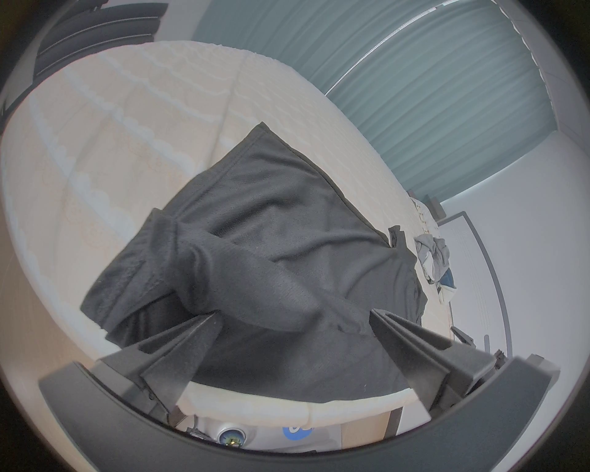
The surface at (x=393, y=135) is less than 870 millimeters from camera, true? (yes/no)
no
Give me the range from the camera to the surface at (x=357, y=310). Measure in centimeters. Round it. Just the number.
17
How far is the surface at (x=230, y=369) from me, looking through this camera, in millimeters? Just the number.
83
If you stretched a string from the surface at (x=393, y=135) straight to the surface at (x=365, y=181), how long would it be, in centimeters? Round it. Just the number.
130
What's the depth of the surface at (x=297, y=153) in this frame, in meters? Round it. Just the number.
0.23
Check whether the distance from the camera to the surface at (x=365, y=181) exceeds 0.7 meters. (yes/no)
no
